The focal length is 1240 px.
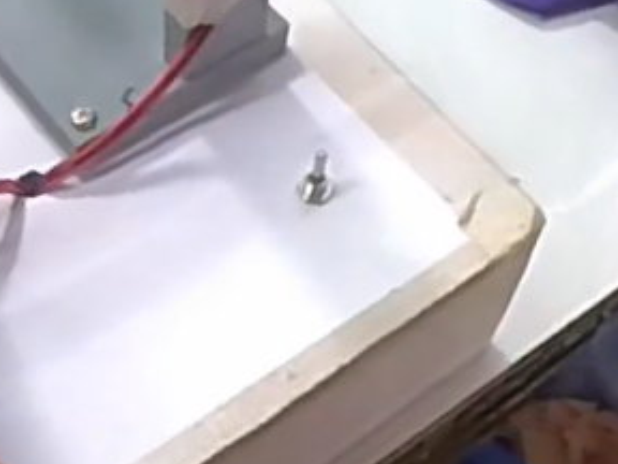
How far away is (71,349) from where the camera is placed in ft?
0.95

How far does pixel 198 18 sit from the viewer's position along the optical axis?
303 millimetres

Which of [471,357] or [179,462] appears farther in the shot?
[471,357]

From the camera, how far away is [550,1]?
452mm

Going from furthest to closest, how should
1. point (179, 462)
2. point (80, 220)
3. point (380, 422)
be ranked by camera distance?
point (380, 422) → point (80, 220) → point (179, 462)

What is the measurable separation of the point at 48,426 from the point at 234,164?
0.279ft

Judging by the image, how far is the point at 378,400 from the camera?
0.34 m

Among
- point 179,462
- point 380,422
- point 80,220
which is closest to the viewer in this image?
point 179,462

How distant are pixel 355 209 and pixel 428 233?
0.063ft

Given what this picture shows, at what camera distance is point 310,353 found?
293 mm

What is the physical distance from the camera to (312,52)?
0.34 metres

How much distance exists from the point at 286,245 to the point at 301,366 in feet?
0.11

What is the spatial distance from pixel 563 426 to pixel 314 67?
0.61m

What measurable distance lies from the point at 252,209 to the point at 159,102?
0.118ft

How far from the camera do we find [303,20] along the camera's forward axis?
0.35m

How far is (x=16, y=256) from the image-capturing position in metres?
0.30

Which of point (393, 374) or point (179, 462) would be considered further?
point (393, 374)

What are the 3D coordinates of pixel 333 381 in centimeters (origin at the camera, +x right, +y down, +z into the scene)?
(0.6, 3.5, 29.4)

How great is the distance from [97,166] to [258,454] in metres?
0.08

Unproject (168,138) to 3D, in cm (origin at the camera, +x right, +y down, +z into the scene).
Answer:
(-3.6, -2.4, 32.0)

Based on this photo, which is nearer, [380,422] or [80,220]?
[80,220]

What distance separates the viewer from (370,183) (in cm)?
32.1

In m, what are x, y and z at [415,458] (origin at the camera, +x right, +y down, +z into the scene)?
(0.032, 0.068, 0.377)
